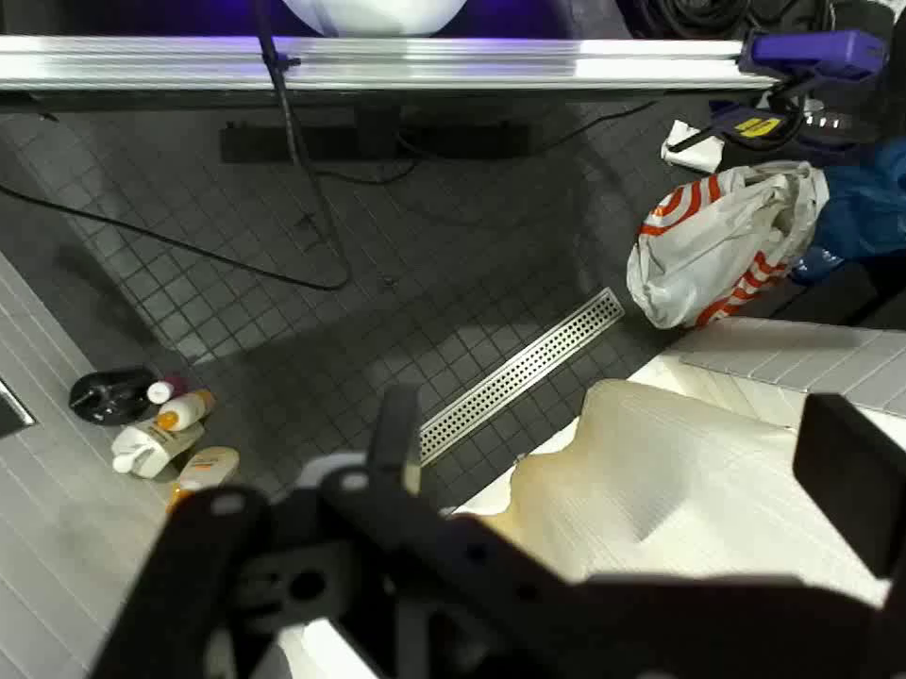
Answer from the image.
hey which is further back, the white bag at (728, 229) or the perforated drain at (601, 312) The perforated drain
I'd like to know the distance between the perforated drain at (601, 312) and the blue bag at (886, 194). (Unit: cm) 56.9 cm
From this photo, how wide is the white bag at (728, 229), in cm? 25.1 cm
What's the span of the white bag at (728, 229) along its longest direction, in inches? 17.1 in
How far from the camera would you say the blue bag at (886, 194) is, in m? 1.229 m
